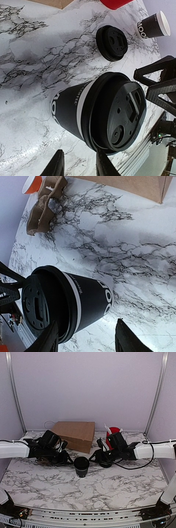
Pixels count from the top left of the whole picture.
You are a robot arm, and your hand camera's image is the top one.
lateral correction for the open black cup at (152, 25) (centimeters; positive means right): 23.1
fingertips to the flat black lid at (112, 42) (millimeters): 240
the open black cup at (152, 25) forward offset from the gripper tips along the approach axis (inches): 12.0
